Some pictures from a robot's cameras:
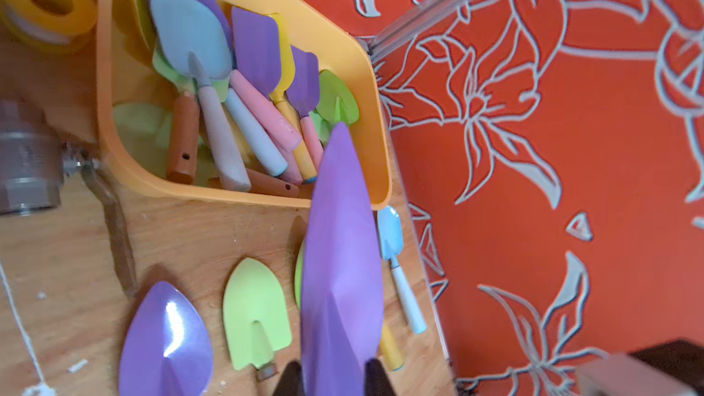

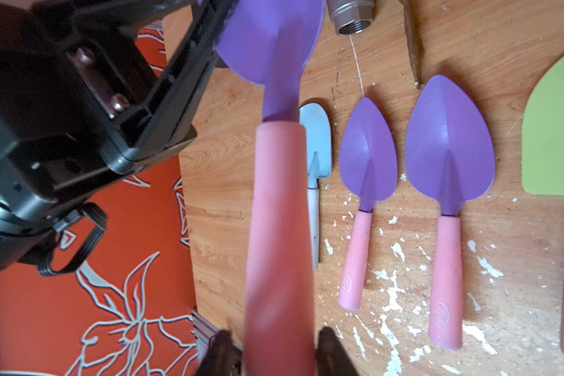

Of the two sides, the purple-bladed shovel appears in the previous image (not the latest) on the left.
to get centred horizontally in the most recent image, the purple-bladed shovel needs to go left.
